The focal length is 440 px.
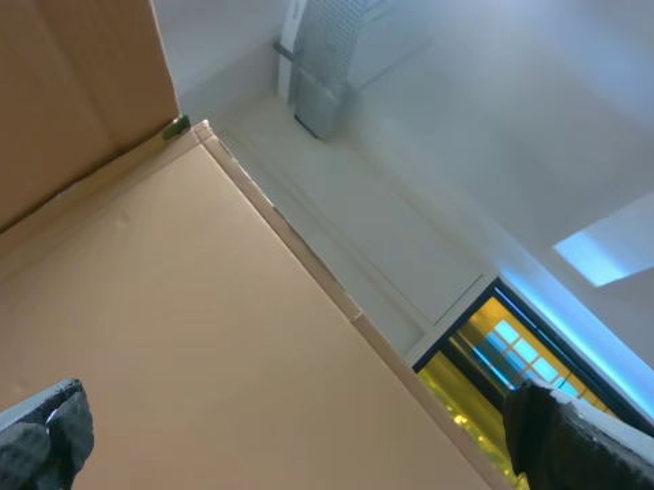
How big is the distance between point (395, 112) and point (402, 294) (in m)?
1.072

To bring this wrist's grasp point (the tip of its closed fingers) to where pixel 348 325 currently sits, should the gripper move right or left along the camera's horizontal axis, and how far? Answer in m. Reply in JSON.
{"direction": "right", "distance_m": 0.045}

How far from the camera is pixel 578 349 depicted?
2.536 m

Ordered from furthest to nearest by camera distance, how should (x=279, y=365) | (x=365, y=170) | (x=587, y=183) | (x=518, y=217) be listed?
(x=365, y=170), (x=518, y=217), (x=587, y=183), (x=279, y=365)

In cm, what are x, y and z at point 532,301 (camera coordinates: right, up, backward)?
(119.4, -33.1, -263.4)

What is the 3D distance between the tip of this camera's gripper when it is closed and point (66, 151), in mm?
734

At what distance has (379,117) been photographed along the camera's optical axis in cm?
271.0

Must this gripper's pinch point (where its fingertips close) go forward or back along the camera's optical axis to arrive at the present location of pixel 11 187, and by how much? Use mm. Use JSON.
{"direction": "forward", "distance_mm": 550}

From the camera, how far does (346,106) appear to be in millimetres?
2809

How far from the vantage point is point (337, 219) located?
273.1 cm

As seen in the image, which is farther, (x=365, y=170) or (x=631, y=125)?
(x=365, y=170)

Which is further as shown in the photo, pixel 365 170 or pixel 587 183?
pixel 365 170

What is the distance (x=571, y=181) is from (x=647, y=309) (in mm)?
720

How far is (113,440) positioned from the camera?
0.718 metres

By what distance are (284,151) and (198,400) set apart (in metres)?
2.227

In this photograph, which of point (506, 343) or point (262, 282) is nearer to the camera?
point (262, 282)

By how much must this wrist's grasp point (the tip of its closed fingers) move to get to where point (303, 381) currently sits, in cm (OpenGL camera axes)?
(-3.9, -21.8, -71.6)

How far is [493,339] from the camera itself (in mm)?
2611

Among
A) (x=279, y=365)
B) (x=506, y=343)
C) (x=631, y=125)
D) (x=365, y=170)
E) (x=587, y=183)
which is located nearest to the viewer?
(x=279, y=365)

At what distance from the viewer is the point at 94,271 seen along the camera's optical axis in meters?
0.793

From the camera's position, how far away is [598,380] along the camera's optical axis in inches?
96.88

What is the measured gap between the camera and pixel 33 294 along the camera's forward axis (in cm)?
75.9

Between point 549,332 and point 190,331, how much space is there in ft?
7.733

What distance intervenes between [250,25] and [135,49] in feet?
6.457

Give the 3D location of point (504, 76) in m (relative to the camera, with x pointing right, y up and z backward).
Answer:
(0.804, 0.764, -2.038)

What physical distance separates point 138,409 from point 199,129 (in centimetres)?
55.7

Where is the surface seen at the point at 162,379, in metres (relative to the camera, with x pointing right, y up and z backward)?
(-0.290, -0.237, -0.764)
